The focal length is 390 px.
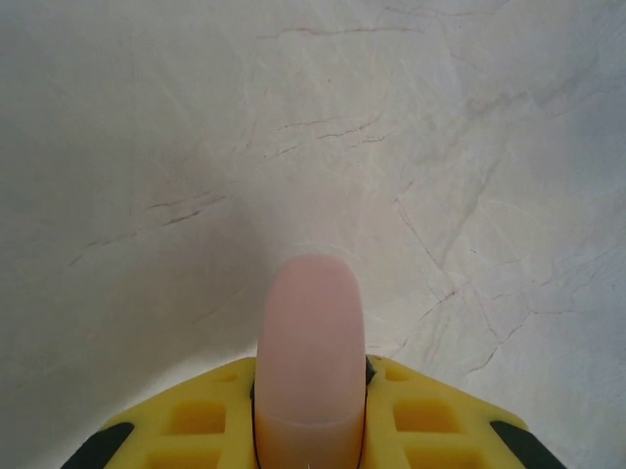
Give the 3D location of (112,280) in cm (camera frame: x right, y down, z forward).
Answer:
(-4.6, 1.1, 9.0)

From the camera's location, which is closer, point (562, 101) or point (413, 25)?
point (413, 25)

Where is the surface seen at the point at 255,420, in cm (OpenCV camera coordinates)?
(-0.9, 3.1, 6.4)

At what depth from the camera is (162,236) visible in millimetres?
96

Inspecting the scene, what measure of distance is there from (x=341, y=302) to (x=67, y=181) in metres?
0.065

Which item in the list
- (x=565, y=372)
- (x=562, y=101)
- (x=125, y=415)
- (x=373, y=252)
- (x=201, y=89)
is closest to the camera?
(x=125, y=415)

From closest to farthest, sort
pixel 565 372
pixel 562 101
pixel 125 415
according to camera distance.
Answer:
pixel 125 415, pixel 562 101, pixel 565 372

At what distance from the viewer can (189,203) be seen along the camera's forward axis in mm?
99

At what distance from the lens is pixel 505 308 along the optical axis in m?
0.203

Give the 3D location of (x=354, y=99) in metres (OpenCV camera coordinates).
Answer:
(0.016, -0.046, 0.129)

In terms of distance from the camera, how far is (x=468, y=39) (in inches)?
6.44

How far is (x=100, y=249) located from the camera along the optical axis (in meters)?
0.088

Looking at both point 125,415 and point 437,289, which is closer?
point 125,415

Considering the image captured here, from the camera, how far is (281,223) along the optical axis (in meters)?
0.116

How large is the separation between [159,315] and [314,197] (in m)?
0.057

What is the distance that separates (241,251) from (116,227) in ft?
0.109

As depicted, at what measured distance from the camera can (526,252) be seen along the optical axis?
8.36 inches

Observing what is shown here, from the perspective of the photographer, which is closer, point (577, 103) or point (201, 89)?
point (201, 89)

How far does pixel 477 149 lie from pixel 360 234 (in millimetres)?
81

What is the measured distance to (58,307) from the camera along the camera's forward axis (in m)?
0.084

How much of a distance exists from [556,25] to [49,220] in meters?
0.257

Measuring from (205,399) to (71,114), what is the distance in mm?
66

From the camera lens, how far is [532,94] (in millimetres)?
200
